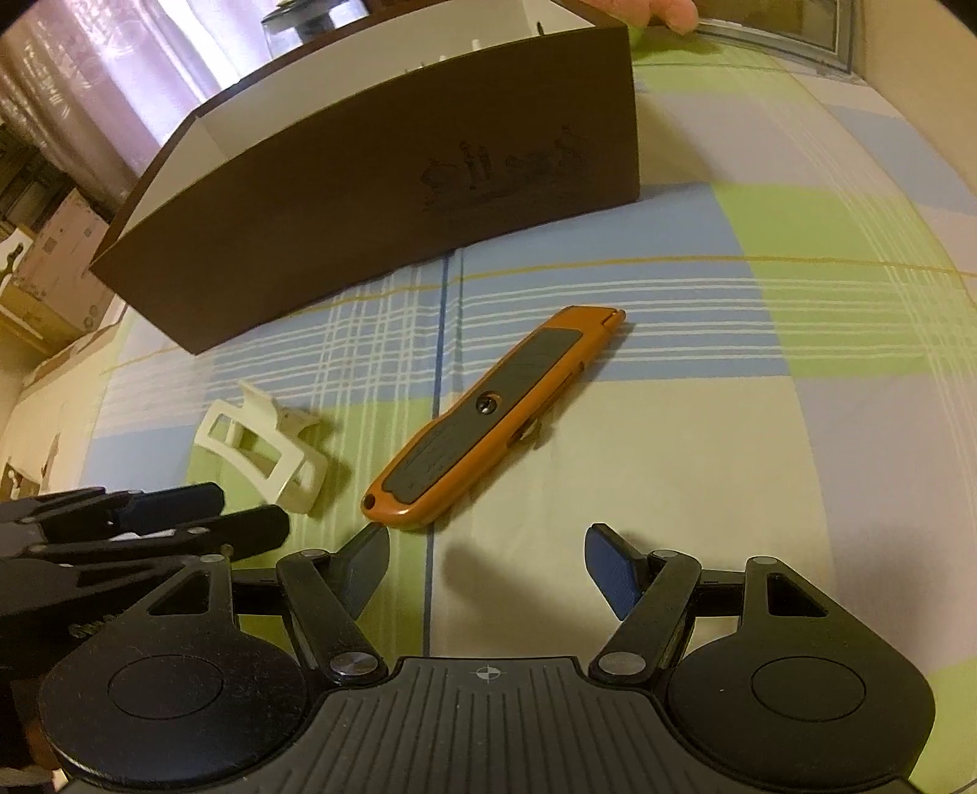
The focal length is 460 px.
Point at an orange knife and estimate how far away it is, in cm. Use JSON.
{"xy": [456, 447], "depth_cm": 18.9}
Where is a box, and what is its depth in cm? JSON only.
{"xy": [428, 127], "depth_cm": 18.8}
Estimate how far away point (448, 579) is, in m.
0.19
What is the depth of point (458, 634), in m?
0.17
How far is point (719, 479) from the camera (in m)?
0.17
